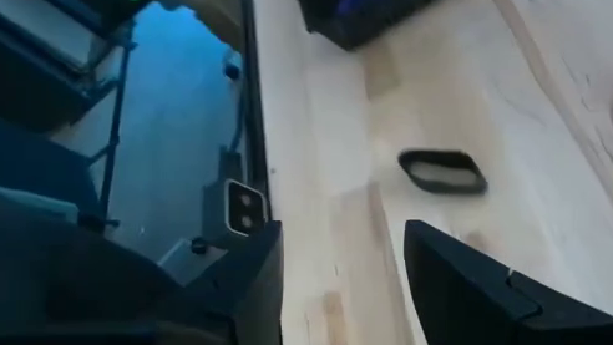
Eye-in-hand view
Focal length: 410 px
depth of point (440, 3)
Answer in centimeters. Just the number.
32.9
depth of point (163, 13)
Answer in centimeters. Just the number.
247.6
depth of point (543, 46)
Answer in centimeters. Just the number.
26.9
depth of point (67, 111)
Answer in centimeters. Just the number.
257.8
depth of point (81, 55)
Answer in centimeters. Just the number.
271.1
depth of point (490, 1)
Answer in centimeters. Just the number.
30.4
